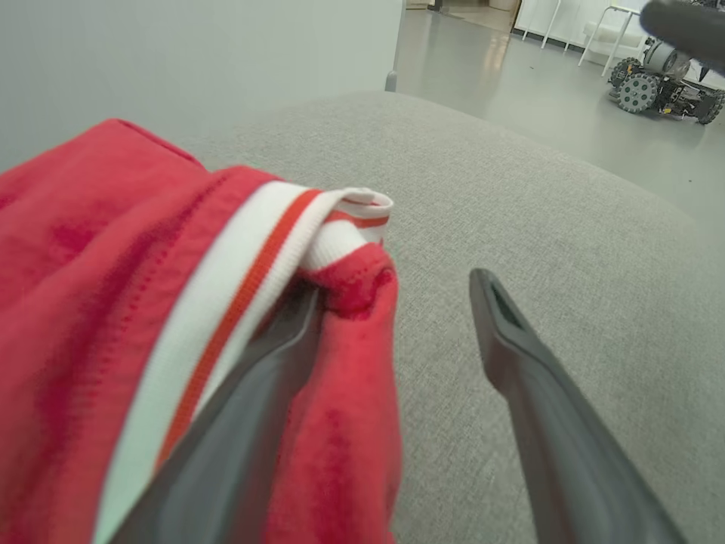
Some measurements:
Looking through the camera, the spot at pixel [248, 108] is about 699 millimeters away.
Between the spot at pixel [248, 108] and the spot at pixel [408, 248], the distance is 594 millimeters.
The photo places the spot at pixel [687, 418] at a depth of 187 millimeters.
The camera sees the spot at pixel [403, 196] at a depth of 296 millimeters.
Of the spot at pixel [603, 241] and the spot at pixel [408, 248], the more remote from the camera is the spot at pixel [603, 241].
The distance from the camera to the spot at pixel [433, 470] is 145 millimeters.
